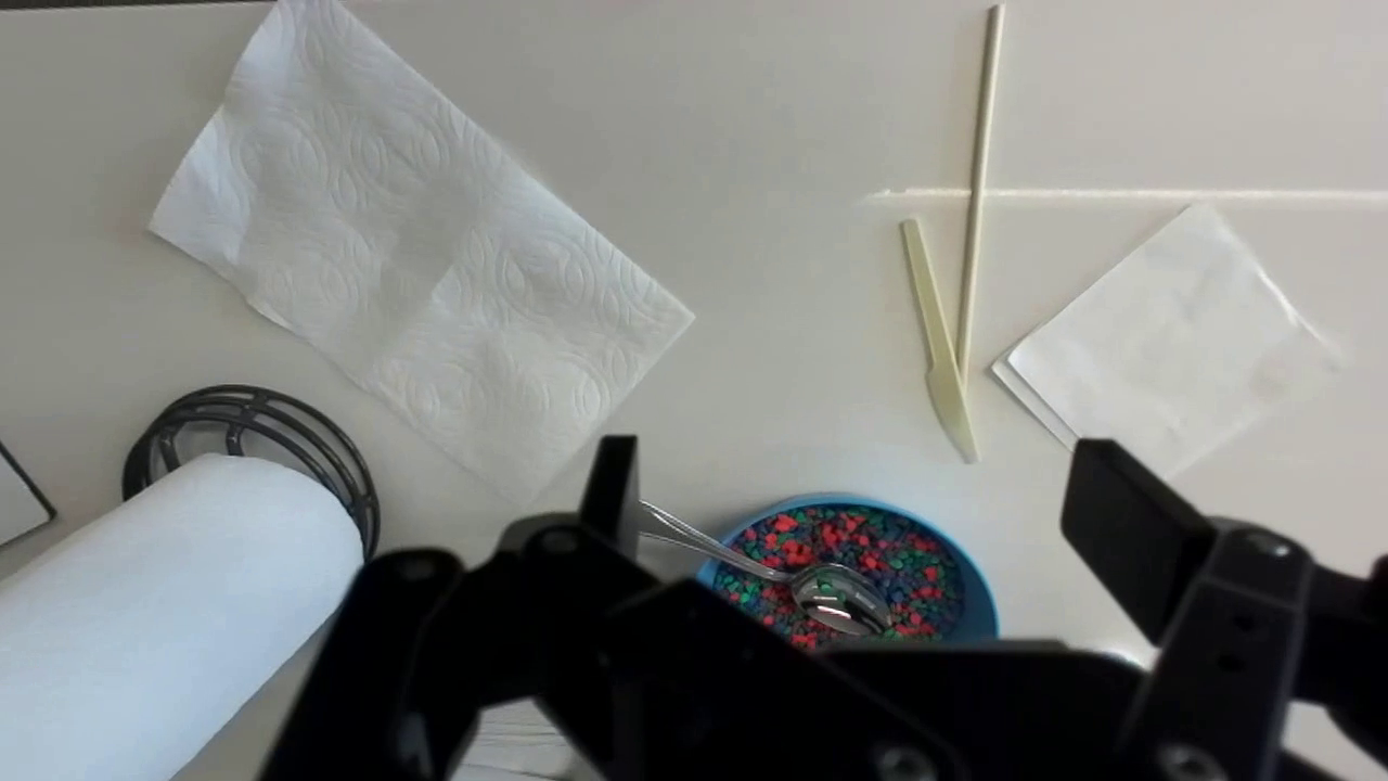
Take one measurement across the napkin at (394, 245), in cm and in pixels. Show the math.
Actual size ~ 28.2 cm
Opposite edges: (224, 98), (599, 424)
Size in the image = sqrt((599 - 224)**2 + (424 - 98)**2) = 497 px
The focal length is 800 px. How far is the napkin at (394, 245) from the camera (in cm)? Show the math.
Depth = focal length * actual size / size in the image = 800 * 28.2 / 497 = 45.4 cm
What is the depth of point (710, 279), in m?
0.452
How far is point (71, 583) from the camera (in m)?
0.352
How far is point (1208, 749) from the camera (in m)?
0.071
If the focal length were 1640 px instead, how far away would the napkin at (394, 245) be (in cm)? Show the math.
Depth = focal length * actual size / size in the image = 1640 * 28.2 / 497 = 93.1 cm
